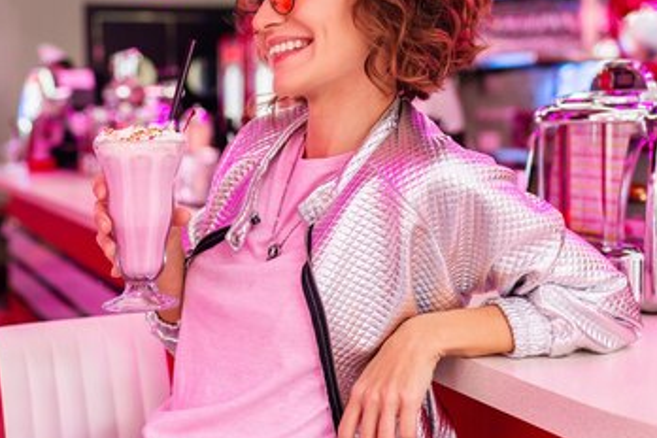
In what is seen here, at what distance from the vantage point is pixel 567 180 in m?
1.92

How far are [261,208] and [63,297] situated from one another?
3.68m

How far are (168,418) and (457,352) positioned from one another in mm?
441

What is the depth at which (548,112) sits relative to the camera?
193 cm

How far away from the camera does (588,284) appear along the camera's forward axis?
1.38 m

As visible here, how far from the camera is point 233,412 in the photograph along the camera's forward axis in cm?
146

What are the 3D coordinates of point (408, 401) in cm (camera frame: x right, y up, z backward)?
(9, -20, -127)

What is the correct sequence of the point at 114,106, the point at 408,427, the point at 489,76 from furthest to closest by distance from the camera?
the point at 489,76 → the point at 114,106 → the point at 408,427

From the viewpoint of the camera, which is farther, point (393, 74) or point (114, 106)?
point (114, 106)

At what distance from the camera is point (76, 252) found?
466cm

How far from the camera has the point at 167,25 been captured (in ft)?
32.4

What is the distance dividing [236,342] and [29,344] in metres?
0.46

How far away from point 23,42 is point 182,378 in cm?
830

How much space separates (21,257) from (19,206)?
300mm

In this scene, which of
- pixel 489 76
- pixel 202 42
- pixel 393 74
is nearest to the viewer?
pixel 393 74

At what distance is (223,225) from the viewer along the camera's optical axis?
5.35 feet

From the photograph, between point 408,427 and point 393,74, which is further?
point 393,74

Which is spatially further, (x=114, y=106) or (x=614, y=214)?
(x=114, y=106)

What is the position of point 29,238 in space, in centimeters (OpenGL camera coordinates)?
(-161, -11, -604)

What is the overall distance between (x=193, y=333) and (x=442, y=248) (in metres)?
0.40

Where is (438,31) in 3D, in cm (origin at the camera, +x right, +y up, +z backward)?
(15, 25, -151)

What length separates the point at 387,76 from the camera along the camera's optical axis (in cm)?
151

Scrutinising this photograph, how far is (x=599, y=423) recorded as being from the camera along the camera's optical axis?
1163mm
